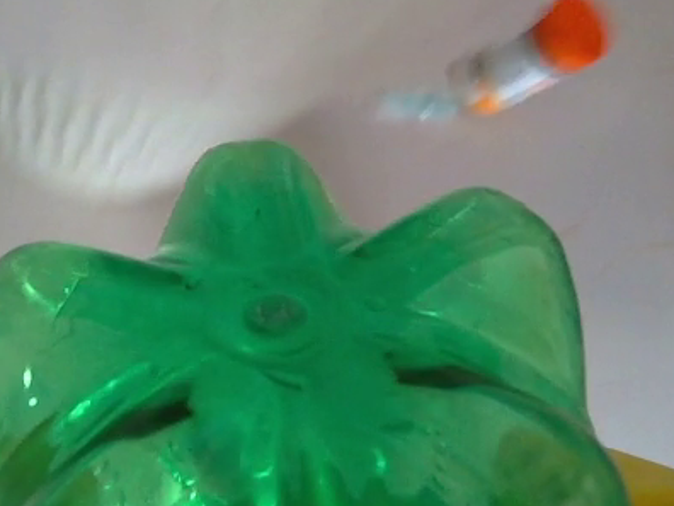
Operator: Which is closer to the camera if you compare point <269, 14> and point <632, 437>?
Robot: point <269, 14>
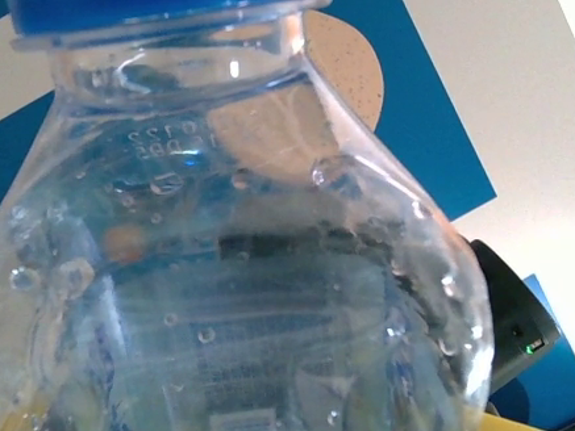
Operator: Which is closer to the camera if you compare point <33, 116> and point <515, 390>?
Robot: point <33, 116>
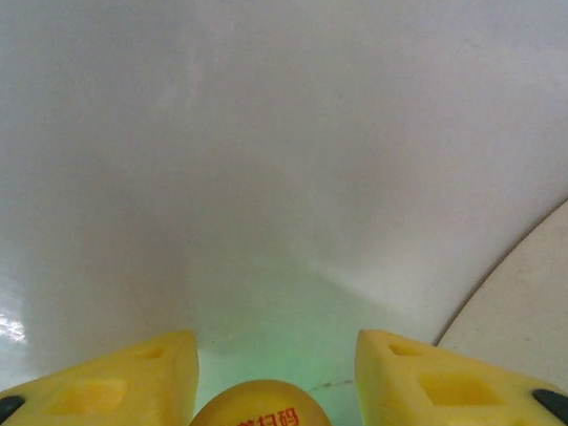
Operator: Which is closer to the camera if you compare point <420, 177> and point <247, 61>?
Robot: point <247, 61>
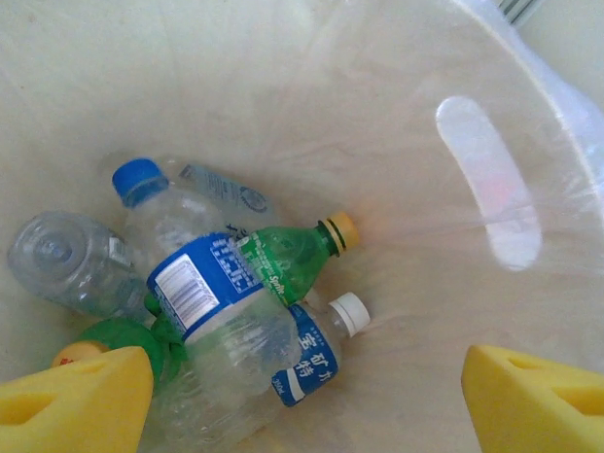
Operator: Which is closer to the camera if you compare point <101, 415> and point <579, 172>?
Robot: point <101, 415>
